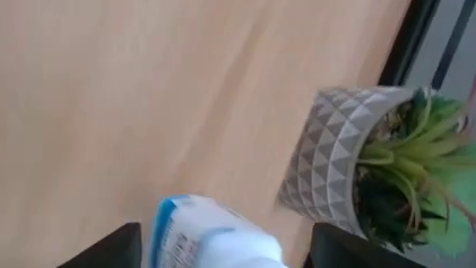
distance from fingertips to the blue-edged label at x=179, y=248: 0.040 m.
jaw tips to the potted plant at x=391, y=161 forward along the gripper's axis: 0.147 m.
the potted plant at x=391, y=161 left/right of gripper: Right.
